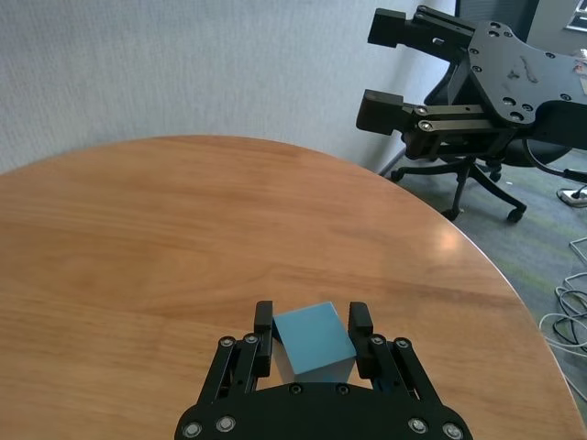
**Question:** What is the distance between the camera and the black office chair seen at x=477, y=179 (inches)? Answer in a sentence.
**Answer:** The black office chair seen at x=477, y=179 appears at a camera distance of 71.3 inches.

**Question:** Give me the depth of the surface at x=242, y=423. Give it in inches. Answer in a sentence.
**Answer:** In this image, the depth of the surface at x=242, y=423 is roughly 4.1 inches.

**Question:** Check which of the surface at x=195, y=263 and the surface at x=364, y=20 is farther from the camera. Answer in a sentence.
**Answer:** As for the surface at x=195, y=263 and the surface at x=364, y=20, the farther away is the surface at x=364, y=20.

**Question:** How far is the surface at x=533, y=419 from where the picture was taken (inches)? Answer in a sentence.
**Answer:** From the lens, the surface at x=533, y=419 is about 9.8 inches away.

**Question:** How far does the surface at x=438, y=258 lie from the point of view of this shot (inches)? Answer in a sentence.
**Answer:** The depth of the surface at x=438, y=258 is 14.4 inches.

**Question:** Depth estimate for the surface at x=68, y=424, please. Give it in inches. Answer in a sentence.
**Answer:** The camera sees the surface at x=68, y=424 at a depth of 8.7 inches.

